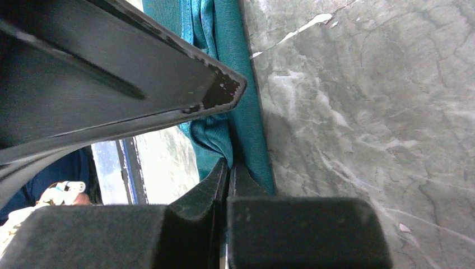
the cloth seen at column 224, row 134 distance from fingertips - 2 centimetres.
